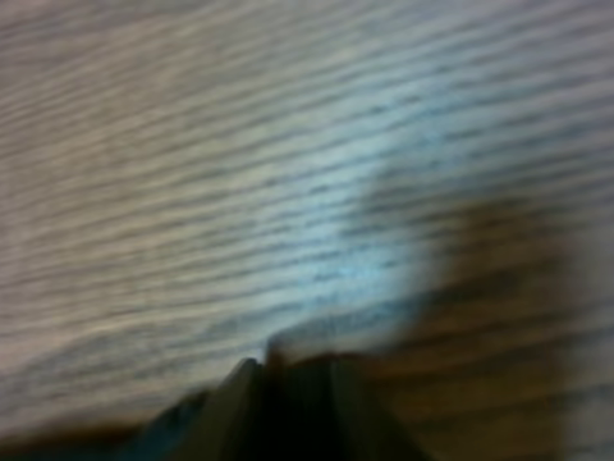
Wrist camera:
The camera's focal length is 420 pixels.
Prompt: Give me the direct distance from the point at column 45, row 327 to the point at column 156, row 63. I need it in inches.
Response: It comes to 3 inches.

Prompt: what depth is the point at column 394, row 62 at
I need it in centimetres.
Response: It's about 10 centimetres away.

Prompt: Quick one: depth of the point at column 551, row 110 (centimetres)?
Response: Maybe 9 centimetres.

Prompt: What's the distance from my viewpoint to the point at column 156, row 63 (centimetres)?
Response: It's 11 centimetres away.

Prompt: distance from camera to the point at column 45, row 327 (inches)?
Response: Maybe 5 inches.

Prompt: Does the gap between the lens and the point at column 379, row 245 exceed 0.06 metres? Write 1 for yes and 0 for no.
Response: 1

